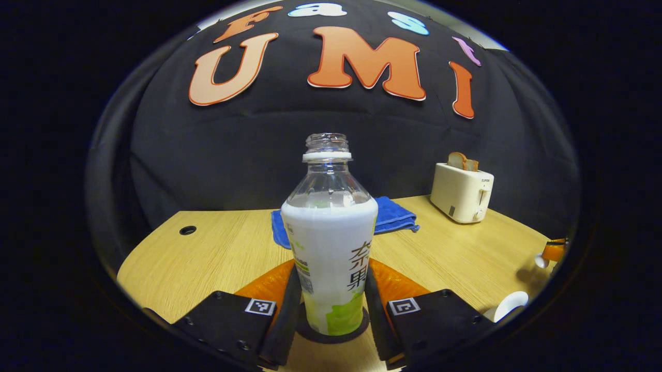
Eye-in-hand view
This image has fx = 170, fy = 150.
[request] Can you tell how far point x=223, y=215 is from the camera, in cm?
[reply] Roughly 42 cm.
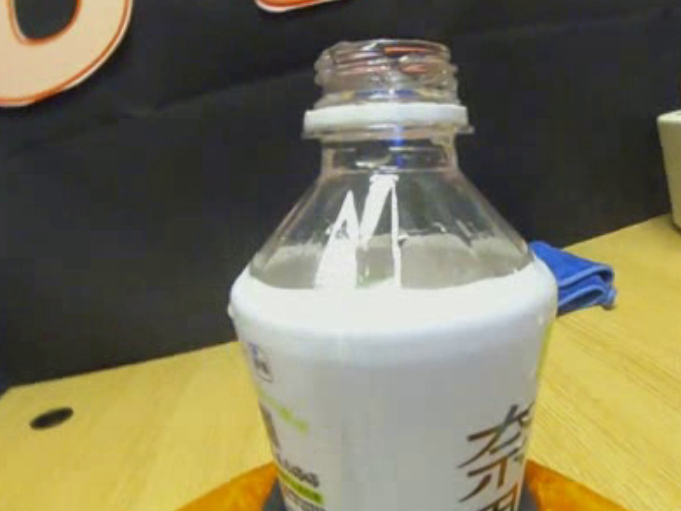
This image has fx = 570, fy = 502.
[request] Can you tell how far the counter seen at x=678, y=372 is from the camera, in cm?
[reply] Roughly 32 cm.
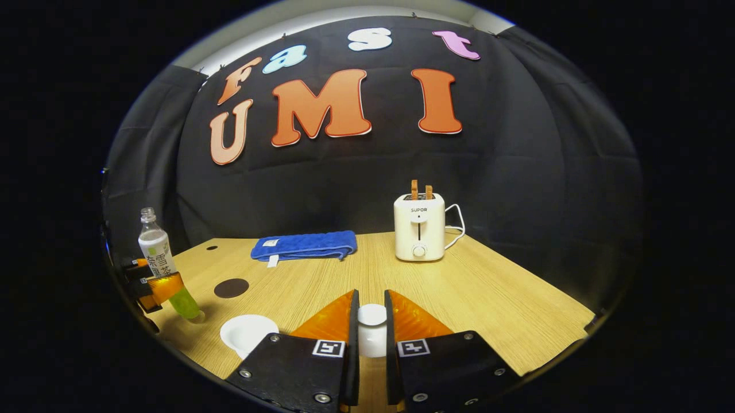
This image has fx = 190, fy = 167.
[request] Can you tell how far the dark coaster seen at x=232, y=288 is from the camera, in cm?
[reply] Roughly 33 cm.
